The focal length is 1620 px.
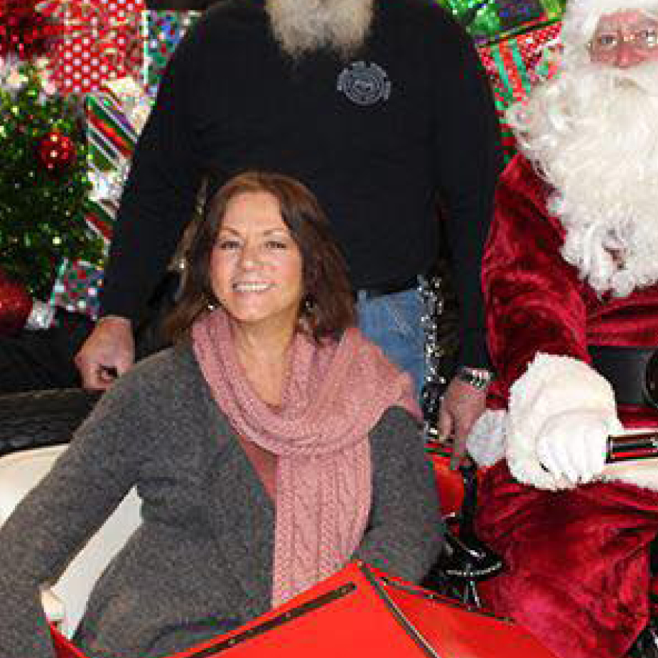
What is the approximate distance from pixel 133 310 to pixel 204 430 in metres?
1.25

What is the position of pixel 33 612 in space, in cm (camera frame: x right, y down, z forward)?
(-47, 45, 260)

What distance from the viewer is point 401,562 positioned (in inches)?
106

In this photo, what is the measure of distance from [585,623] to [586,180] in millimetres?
908

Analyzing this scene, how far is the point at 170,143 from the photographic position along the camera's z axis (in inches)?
160

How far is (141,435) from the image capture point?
275 cm

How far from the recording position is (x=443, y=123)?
3.94 m

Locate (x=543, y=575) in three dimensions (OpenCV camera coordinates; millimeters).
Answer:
(367, 421, 2755)

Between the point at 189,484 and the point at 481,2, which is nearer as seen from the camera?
the point at 189,484

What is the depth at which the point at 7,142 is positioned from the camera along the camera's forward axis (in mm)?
6771

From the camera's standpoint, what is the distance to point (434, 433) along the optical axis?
13.6ft

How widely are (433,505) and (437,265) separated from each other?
1846 millimetres

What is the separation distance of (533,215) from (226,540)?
0.89 meters

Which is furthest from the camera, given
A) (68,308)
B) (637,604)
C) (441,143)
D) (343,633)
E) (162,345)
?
(68,308)

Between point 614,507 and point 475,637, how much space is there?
684 mm

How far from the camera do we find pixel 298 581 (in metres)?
2.71

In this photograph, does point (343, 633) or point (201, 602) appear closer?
point (343, 633)

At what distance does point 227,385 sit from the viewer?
278 cm

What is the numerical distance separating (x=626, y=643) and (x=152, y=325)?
3.32 m

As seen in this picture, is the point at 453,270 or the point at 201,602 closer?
the point at 201,602

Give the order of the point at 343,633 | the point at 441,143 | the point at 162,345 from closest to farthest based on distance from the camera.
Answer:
the point at 343,633
the point at 441,143
the point at 162,345

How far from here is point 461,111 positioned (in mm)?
3931

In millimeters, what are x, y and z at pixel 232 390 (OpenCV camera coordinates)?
(-165, 105, 2785)
